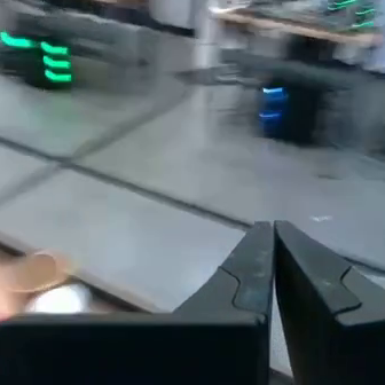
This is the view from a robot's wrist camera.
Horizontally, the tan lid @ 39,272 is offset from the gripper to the left.
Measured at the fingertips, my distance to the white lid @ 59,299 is 323 mm.
